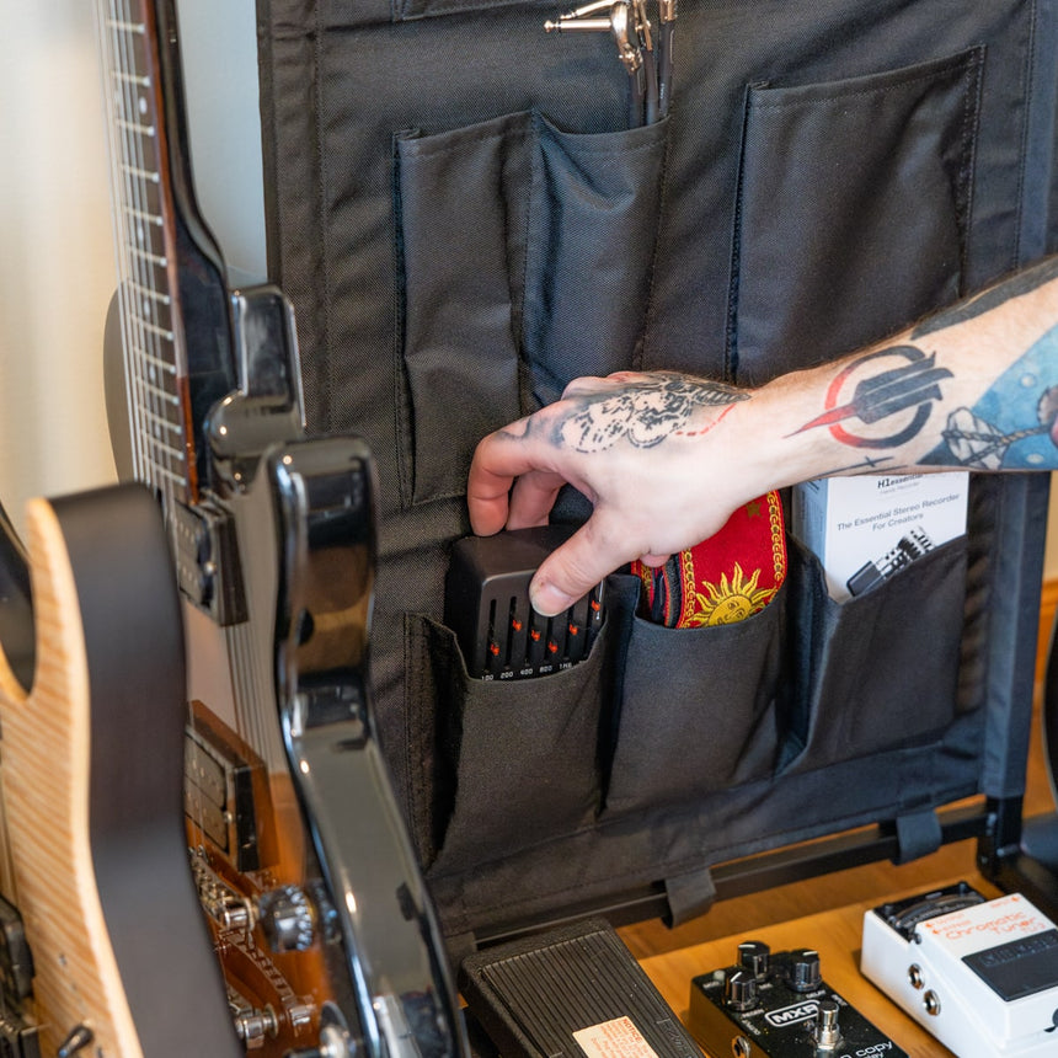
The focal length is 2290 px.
<question>longest dimension the small black pocket located at (459,290)
Use cm.</question>
<answer>17.9</answer>
<question>Can the hand, opened 6.4 centimetres, get around the black eq pedal located at (509,609)? Write 1 for yes and 0 for no.</question>
<answer>0</answer>
<question>Find the distance between the small black pocket located at (459,290) and the black eq pedal located at (509,609). Use cm.</question>
<answer>15.9</answer>
<question>Say the depth of the black eq pedal located at (509,609). Use cm.</question>
<answer>113.5</answer>
<question>At what distance from the camera does the small black pocket located at (459,290) appear? Use cm.</question>
<answer>111.1</answer>
